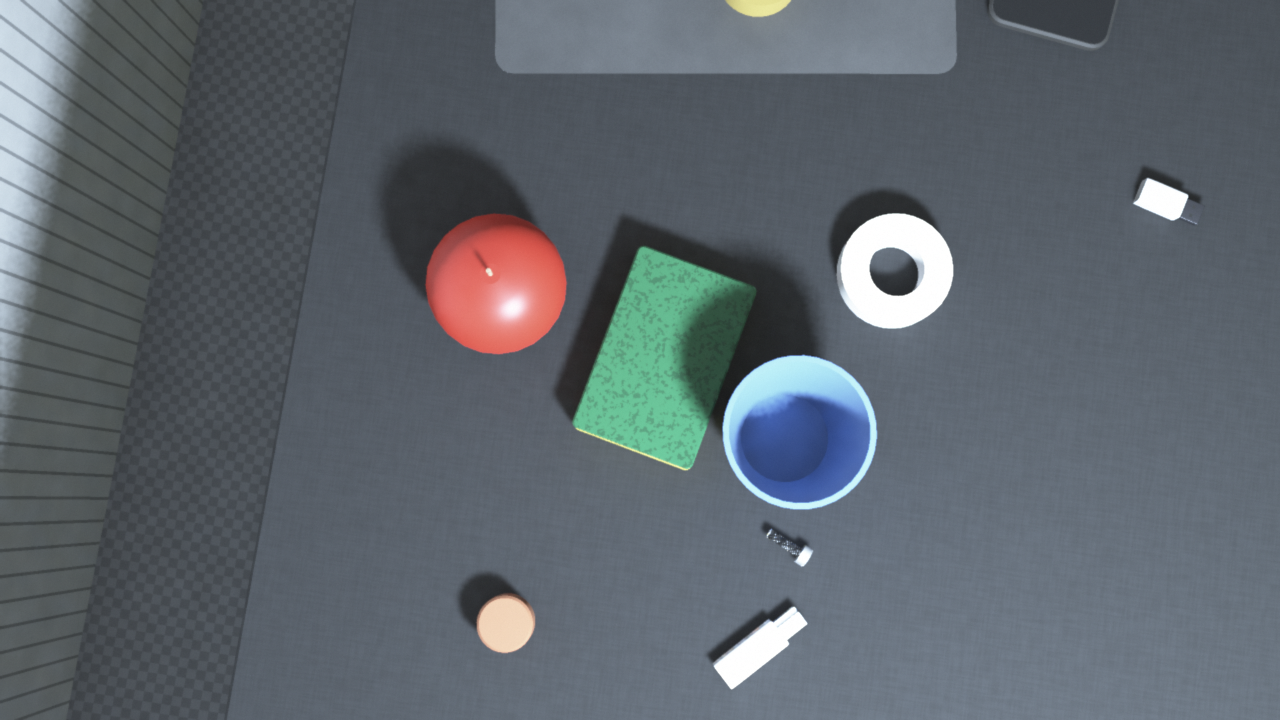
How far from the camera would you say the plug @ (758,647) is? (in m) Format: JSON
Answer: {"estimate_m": 0.800}
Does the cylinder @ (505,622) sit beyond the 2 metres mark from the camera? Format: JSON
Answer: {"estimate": false}
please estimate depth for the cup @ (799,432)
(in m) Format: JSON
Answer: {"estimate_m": 0.819}
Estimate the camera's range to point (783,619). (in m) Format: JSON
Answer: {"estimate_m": 0.804}
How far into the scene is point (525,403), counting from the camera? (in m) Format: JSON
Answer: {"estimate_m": 0.824}
